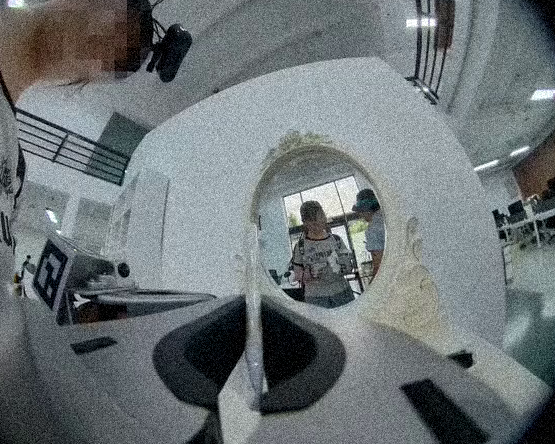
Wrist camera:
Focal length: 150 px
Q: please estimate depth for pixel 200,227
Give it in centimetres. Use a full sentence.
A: Pixel 200,227 has a depth from the camera of 76.7cm.
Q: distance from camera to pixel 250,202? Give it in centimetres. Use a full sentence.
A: The camera depth at pixel 250,202 is 58.9cm.
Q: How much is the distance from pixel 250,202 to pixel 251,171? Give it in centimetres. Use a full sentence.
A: The direct distance between pixel 250,202 and pixel 251,171 works out to 19.0cm.
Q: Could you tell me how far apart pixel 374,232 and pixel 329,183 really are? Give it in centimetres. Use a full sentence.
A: The vector from pixel 374,232 to pixel 329,183 has a length of 22.5cm.
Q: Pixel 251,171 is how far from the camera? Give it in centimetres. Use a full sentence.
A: In this image, the depth of pixel 251,171 is roughly 69.2cm.
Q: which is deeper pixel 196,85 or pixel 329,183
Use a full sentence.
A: Between pixel 196,85 and pixel 329,183, the object deeper in the scene is pixel 196,85.
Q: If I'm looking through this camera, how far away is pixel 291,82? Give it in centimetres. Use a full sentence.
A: Along the camera's viewing axis, pixel 291,82 is 71.6cm out.
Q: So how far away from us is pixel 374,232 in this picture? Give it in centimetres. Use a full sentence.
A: The photo places pixel 374,232 at a depth of 44.9cm.
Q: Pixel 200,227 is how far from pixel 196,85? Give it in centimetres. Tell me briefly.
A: Straight-line distance, pixel 196,85 to pixel 200,227: 435.8cm.
